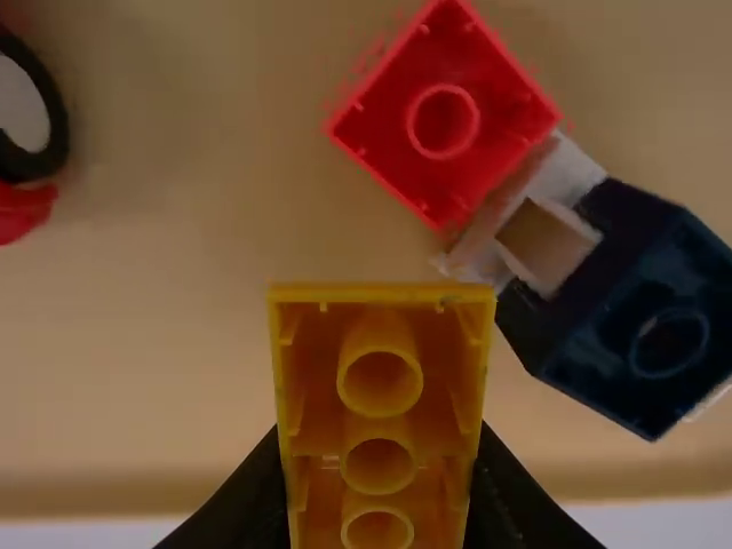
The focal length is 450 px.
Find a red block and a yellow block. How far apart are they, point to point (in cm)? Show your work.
Red block: pixel (492, 109), depth ~ 8.5 cm
Yellow block: pixel (380, 429), depth ~ 7.1 cm
Offset across the image ~ 6.1 cm
Depth offset = 8.5 - 7.1 = 1.4 cm
Straight-line distance = sqrt(offset across the image**2 + depth offset**2) = sqrt(6.1**2 + 1.4**2) = 6.3 cm
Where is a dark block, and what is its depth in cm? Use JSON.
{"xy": [635, 302], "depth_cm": 7.6}
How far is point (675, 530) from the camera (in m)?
0.189
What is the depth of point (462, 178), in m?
0.089
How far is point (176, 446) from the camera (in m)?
0.137
